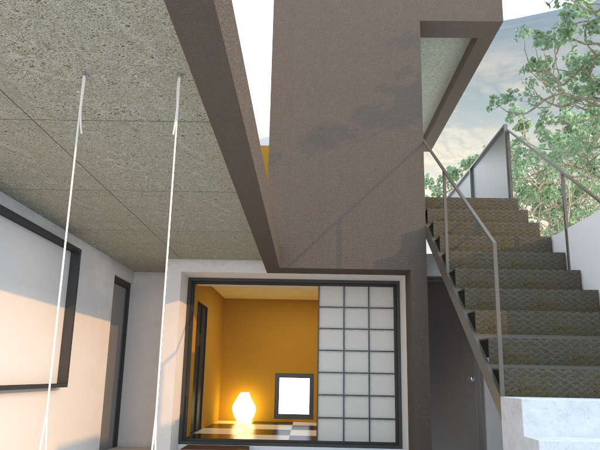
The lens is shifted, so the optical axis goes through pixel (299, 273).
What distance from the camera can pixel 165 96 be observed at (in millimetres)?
2445

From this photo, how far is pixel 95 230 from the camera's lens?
15.8ft

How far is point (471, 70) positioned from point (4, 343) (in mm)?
6534

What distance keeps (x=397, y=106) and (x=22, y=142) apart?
13.7 ft

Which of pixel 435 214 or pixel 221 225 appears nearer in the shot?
pixel 221 225

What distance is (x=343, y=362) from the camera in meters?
6.15

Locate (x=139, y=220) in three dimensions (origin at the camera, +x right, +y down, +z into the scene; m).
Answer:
(-1.38, -0.46, 4.46)

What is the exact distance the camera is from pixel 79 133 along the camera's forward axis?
2851 millimetres

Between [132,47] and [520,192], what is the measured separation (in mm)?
10673

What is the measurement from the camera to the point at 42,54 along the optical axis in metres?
2.14

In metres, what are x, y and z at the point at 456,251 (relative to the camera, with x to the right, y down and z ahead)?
(1.48, -0.21, 4.87)

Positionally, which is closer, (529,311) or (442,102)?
(529,311)

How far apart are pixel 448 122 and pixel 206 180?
17.0 meters

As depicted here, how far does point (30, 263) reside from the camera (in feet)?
13.7

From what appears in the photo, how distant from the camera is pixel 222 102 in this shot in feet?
7.24

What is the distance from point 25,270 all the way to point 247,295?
4.76m

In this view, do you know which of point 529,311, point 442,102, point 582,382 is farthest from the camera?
point 442,102

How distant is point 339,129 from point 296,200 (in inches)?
38.4

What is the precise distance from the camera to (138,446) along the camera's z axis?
6.34 meters

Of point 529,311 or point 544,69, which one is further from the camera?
point 544,69

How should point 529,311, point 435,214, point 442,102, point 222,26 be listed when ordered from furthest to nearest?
point 442,102
point 435,214
point 529,311
point 222,26

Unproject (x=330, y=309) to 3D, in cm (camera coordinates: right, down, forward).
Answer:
(37, 43, 629)

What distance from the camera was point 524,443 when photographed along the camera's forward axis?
303cm
